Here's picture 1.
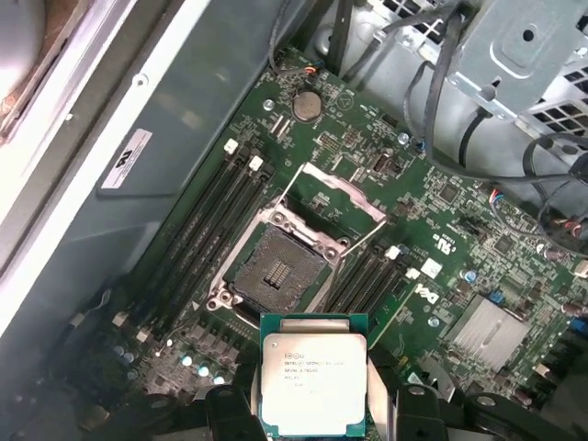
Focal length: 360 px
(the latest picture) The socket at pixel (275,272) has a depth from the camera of 0.274 m.
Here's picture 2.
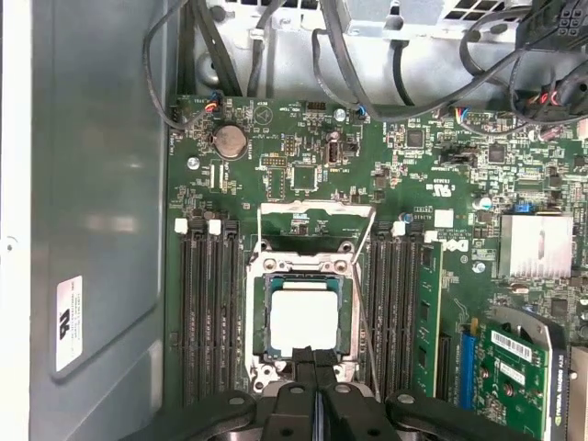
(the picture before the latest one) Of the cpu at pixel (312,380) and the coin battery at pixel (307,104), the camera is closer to the cpu.
